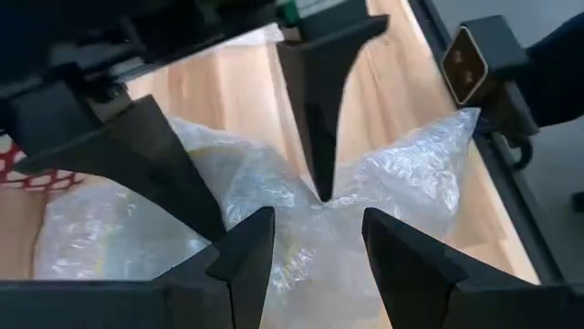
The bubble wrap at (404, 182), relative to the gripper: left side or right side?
Right.

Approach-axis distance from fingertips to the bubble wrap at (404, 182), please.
3.3 centimetres.

